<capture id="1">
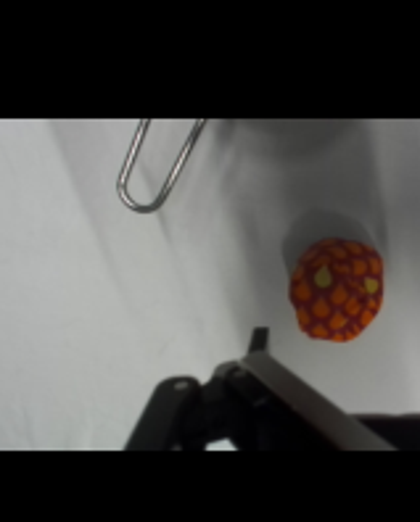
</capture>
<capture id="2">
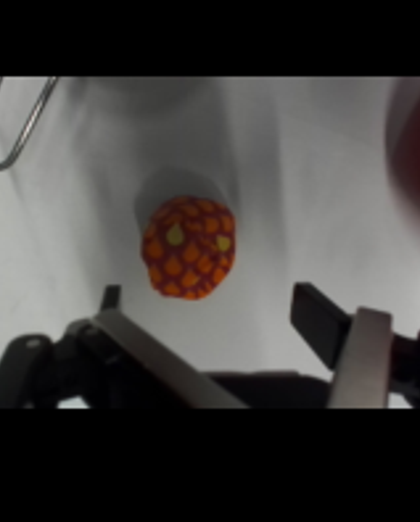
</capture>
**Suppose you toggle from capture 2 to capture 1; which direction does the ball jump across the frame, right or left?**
Right.

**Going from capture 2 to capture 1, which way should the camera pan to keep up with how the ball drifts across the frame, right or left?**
Right.

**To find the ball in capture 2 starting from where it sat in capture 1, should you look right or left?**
Left.

